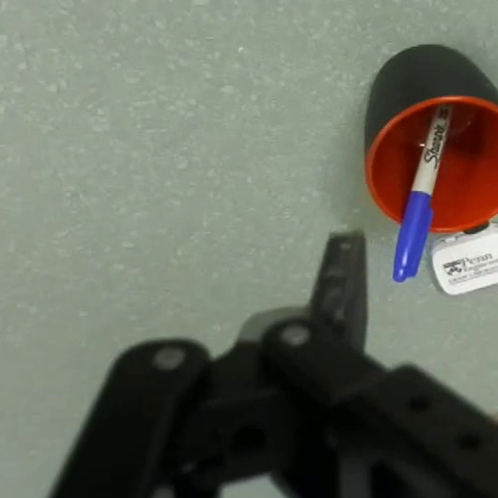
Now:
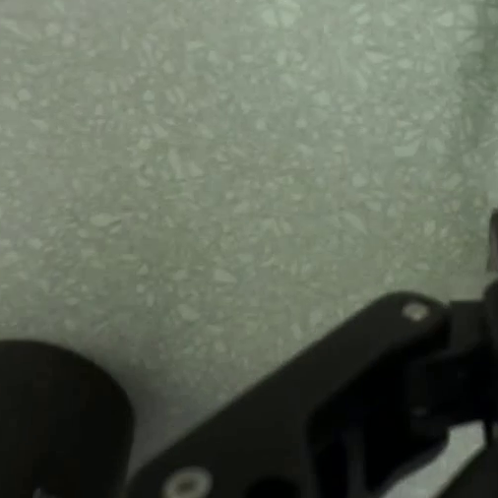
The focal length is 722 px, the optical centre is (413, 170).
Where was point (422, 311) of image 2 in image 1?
on the gripper
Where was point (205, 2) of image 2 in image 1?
out of view
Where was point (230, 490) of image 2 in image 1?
on the gripper
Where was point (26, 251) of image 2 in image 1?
out of view
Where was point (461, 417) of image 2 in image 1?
on the gripper
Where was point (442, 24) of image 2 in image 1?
out of view
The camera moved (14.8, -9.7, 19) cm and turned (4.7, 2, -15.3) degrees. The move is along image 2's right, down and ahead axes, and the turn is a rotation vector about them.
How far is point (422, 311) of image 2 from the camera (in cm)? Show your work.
Match in image 1: it moves with the camera, so can't triangulate
Depth by eye ≈ 11.9 cm
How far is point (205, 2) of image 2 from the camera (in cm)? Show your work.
Match in image 1: out of view, so can't triangulate
Depth by eye ≈ 19.7 cm
